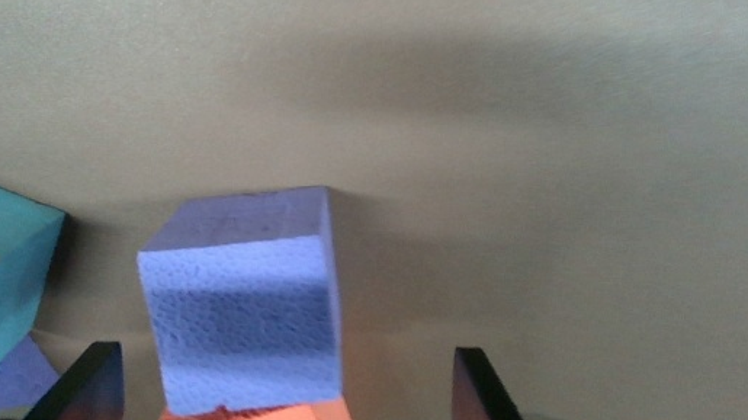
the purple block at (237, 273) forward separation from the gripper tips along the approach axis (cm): 1.7
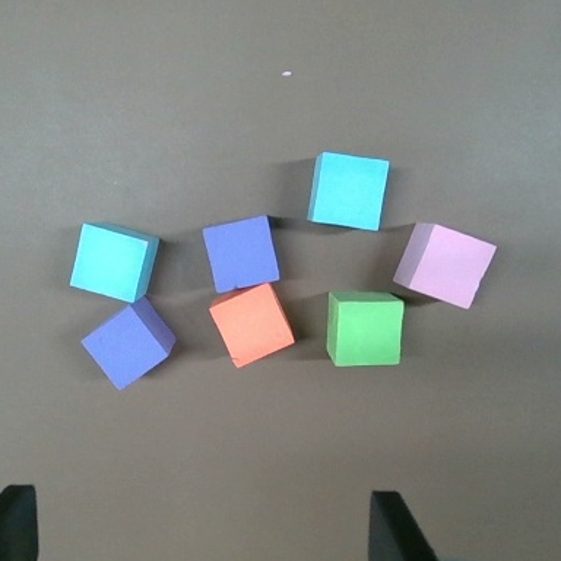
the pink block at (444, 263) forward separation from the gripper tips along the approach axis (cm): 35.2
